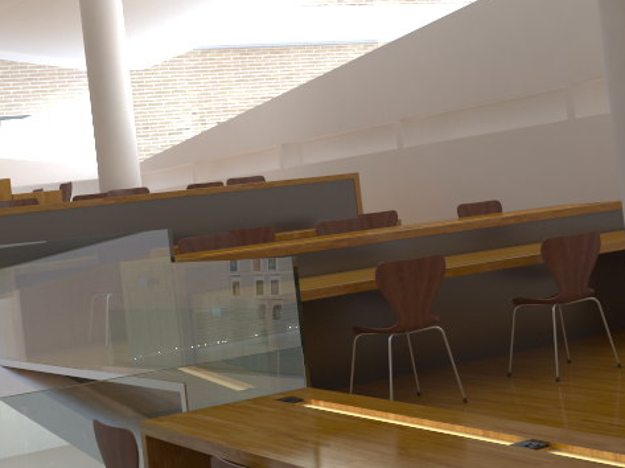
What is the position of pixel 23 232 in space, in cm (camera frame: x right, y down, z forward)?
(-207, -1, 833)

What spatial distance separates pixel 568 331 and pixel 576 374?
1215 mm

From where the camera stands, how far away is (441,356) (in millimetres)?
6603

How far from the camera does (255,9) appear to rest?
41.9 feet

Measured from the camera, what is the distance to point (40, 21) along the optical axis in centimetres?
1358

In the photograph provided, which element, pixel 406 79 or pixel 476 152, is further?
pixel 406 79

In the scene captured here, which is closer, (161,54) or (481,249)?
(481,249)

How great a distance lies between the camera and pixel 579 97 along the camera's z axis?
339 inches

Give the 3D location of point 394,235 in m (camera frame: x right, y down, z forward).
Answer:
(0.45, 0.01, 6.52)

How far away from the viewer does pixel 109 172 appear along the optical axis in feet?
38.3

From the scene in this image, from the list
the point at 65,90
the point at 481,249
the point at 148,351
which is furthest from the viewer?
the point at 65,90

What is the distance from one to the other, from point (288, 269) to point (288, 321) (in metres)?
0.23

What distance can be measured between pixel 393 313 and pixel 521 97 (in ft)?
11.6

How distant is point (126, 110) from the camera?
1173 cm

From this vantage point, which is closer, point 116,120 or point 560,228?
point 560,228

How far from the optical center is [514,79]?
9.11 metres

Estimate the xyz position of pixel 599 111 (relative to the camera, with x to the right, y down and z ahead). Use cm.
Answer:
(211, -90, 868)

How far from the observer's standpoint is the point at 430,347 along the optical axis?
21.5 feet

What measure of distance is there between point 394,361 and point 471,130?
398 centimetres

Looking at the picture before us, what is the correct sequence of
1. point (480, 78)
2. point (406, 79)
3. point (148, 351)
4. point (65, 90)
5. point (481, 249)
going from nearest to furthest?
point (148, 351), point (481, 249), point (480, 78), point (406, 79), point (65, 90)

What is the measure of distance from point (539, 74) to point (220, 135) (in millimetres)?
5495

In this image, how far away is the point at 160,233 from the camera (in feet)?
19.3

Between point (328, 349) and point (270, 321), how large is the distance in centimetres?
115
